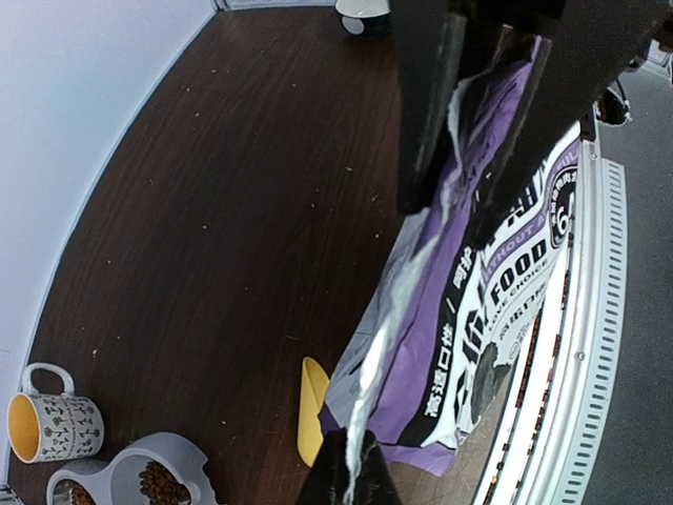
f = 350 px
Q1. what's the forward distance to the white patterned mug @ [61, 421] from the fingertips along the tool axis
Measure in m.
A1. 0.131 m

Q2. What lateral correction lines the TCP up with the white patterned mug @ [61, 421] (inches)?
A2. 13.7 in to the left

